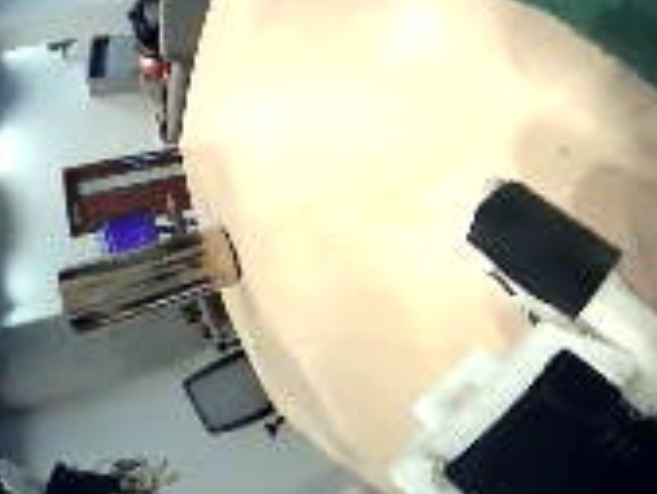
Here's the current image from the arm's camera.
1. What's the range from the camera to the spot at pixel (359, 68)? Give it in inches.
5
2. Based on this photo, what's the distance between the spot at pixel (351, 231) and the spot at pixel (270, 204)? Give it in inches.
5
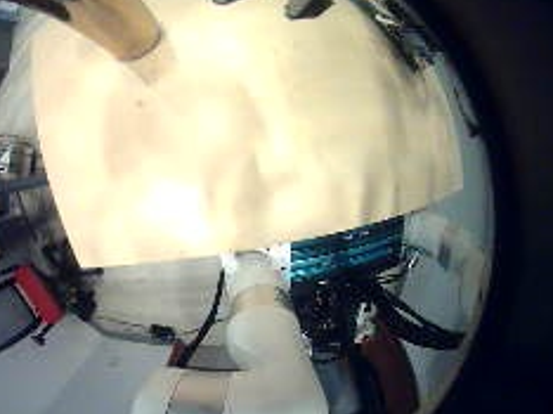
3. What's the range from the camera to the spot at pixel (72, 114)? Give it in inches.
7
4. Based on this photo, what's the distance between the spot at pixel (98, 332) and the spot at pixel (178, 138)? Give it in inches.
92
